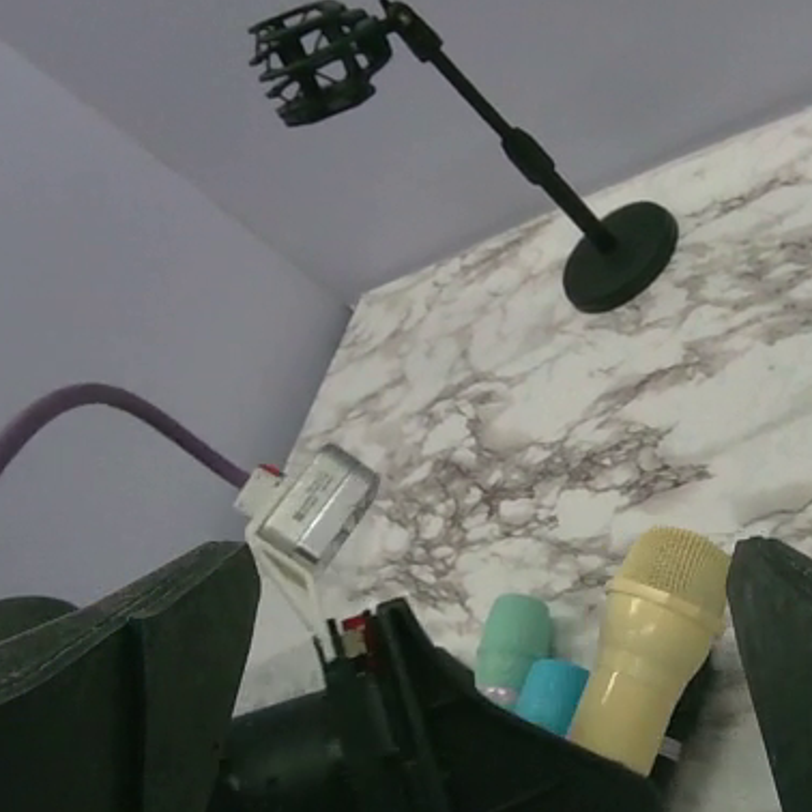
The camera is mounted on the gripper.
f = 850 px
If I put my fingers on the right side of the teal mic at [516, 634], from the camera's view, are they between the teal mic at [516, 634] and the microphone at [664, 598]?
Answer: yes
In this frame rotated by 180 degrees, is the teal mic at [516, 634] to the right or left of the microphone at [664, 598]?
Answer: right
